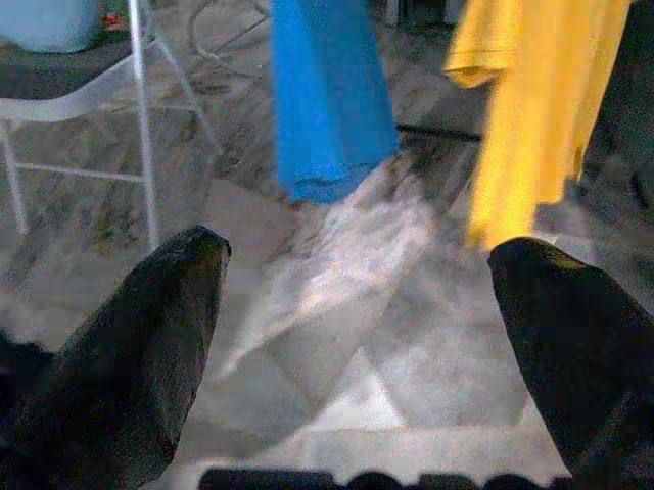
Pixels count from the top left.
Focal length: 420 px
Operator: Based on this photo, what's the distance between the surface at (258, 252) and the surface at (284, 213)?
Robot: 135 millimeters
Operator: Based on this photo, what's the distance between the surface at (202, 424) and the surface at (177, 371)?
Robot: 770 millimeters
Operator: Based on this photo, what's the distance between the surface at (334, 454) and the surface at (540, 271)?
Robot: 711 millimeters
